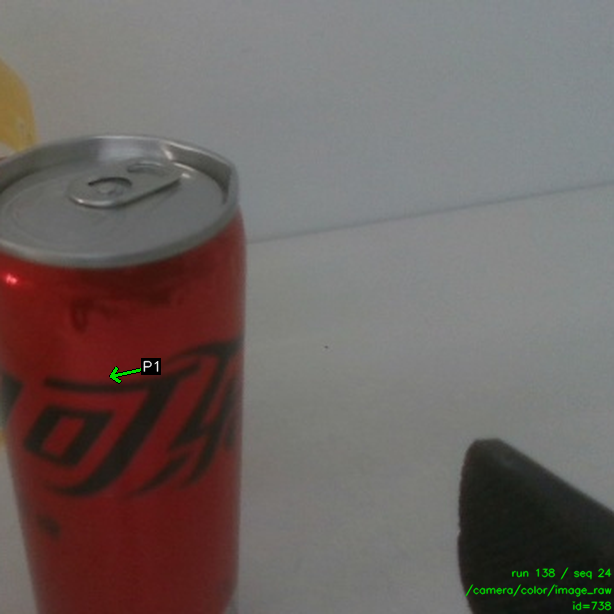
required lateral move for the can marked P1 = left
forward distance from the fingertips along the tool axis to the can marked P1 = 3.4 cm
